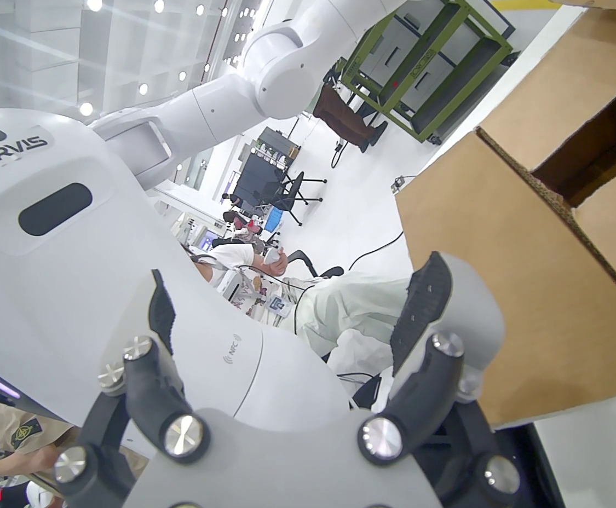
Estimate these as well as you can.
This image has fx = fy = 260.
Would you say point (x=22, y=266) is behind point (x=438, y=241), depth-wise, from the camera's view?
No.
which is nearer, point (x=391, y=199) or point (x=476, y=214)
Point (x=476, y=214), it seems.
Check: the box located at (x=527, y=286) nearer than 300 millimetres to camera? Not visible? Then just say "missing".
Yes.
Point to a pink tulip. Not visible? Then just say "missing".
missing
